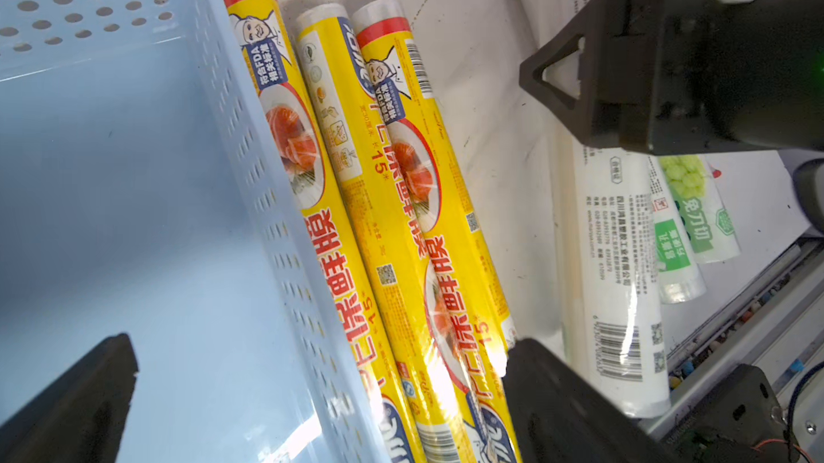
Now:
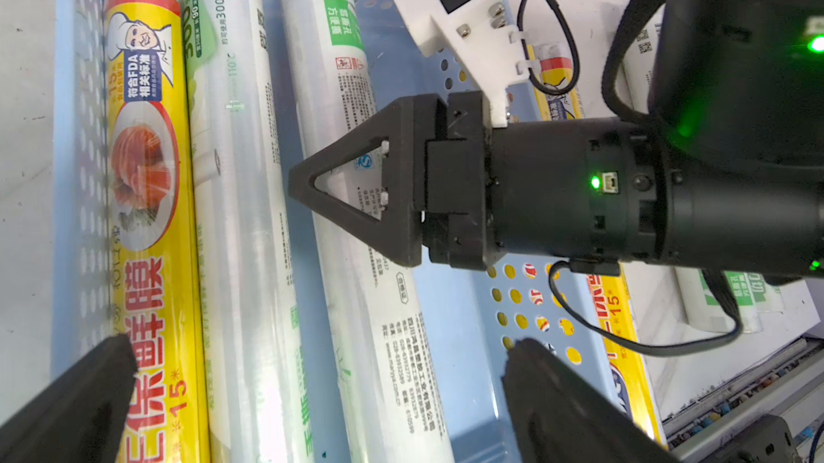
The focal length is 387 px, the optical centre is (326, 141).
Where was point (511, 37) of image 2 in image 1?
moved
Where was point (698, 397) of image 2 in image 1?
hidden
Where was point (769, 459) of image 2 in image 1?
[737, 427]
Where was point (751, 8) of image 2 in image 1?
moved
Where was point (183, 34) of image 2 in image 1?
out of view
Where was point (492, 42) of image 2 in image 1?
moved
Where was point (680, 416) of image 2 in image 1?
hidden
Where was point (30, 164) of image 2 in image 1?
out of view
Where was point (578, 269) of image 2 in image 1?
moved
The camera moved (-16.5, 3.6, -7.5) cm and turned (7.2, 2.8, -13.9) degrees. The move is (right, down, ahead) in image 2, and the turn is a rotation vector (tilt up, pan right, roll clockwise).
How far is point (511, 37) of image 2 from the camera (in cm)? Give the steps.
In image 1: it moved, so can't triangulate
Estimated depth ~ 19.2 cm
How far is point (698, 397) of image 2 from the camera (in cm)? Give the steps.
In image 1: hidden, so can't triangulate
Estimated depth ~ 35.8 cm
